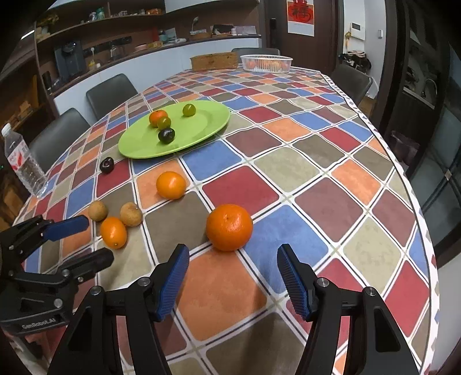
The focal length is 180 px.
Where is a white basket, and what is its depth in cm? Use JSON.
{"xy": [266, 62], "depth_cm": 59.7}
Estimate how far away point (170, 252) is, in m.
0.157
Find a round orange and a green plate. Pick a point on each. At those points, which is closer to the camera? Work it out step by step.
Round orange: pixel (229, 227), depth ≈ 13.6 cm
Green plate: pixel (201, 121), depth ≈ 31.3 cm
Compare the depths: 13.6 < 31.3
Closer to the camera: round orange
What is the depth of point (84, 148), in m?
0.348
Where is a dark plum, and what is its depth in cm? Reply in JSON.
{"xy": [107, 164], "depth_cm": 23.9}
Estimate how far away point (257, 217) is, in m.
0.176
